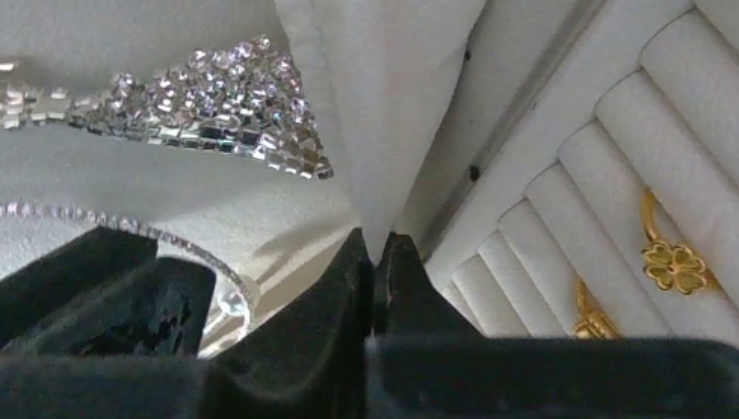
How do pixel [231, 394] and pixel [284, 332] compare, which is closer to the camera? Reply in plain English. Pixel [231, 394] is closest.
closest to cam between pixel [685, 391] and pixel [380, 319]? Reply in plain English. The closer one is pixel [685, 391].
If you measured straight from pixel [299, 366] to pixel [380, 319] with a ruler, what would you get? Reply in plain English. That's roughly 20 millimeters.
Tell me how far into the scene pixel [61, 377] sits, measured from the camera. Reply in plain English. I'd estimate 35 millimeters.
I want to know how far pixel [231, 394] is from pixel [61, 377]. Reply in plain English. I get 10 millimeters.
Estimate the distance between the camera and pixel [299, 366]. Reply in plain English. Looks like 77 millimeters.
Depth to pixel [340, 350], please. Reply in plain English. 86 millimeters, roughly.
